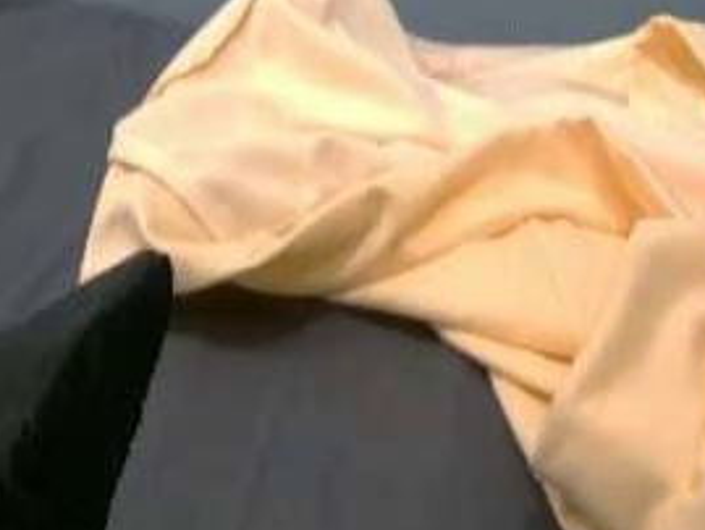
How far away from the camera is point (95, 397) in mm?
104

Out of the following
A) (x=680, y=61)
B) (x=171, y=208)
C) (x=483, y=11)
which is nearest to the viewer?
(x=171, y=208)

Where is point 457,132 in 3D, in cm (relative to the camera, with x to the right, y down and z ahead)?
(5.4, -5.0, 43.1)

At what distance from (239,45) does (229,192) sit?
109 mm

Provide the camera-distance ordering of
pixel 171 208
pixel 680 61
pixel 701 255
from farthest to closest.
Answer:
1. pixel 680 61
2. pixel 171 208
3. pixel 701 255

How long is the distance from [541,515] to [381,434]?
0.07 metres

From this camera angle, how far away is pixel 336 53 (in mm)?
458

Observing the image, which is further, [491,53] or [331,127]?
[491,53]

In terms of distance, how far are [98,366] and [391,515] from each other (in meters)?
0.23

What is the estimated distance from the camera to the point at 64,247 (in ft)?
1.42

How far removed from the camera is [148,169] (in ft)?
1.28

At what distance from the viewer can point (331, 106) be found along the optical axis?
1.485 feet

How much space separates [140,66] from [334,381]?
32.0cm

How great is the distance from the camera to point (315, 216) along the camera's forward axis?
1.227ft

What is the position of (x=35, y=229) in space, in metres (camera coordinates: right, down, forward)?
(-0.158, -0.013, 0.445)

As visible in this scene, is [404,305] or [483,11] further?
[483,11]

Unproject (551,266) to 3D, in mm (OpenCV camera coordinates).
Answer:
(89, 1, 375)

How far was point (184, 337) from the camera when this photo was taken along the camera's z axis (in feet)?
1.27

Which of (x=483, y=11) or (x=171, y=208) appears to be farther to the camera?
(x=483, y=11)

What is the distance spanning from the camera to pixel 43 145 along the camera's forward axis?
1.675 ft

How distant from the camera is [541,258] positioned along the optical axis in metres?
0.38

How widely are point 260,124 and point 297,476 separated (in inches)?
5.87
